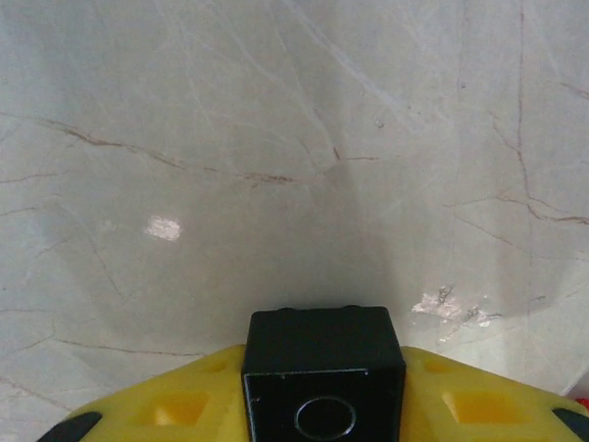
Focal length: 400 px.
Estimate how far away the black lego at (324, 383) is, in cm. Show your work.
True size ≈ 3.1 cm
Edges: (243, 383), (404, 383)
Size in the image = 404 - 243 = 161 px
Distance from the camera = focal length · true size / size in the image = 400 · 3.1 / 161 = 7.7 cm
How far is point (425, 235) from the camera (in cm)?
9.3
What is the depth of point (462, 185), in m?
0.089
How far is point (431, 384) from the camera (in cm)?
7.2
